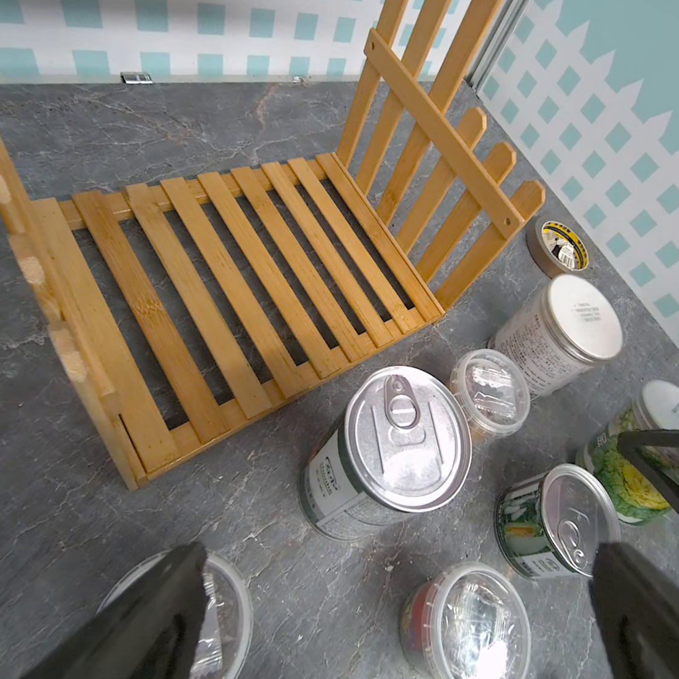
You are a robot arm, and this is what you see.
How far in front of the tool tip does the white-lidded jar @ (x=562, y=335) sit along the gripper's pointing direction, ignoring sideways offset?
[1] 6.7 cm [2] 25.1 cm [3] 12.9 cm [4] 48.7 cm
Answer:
2
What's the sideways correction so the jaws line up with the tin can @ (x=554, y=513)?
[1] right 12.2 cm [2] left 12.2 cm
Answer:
1
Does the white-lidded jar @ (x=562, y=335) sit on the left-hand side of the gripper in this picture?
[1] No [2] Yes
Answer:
1
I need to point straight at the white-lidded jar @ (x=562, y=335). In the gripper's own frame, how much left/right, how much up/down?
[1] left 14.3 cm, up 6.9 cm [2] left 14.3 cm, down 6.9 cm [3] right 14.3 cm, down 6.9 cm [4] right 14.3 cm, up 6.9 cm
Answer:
3
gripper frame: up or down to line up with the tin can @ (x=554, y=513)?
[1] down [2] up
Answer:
1
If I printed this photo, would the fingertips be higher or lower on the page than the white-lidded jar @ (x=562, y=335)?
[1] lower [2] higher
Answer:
1
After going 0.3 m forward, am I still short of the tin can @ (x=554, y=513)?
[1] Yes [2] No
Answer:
2
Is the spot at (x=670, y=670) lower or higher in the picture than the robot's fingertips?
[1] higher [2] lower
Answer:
2
